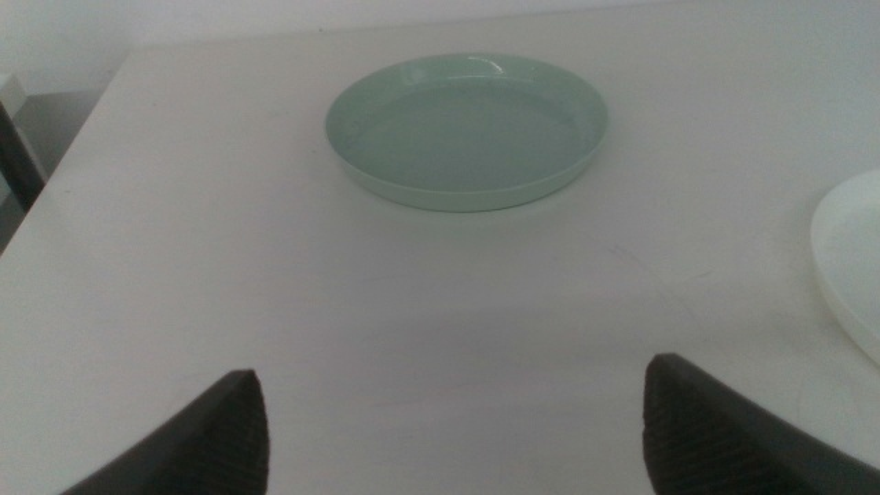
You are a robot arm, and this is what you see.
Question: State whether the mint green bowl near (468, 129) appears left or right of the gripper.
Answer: right

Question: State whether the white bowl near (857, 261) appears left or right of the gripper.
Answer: right

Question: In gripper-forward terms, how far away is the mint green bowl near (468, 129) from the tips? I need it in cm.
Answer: 33.2 cm

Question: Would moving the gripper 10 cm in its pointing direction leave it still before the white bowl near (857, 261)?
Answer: yes

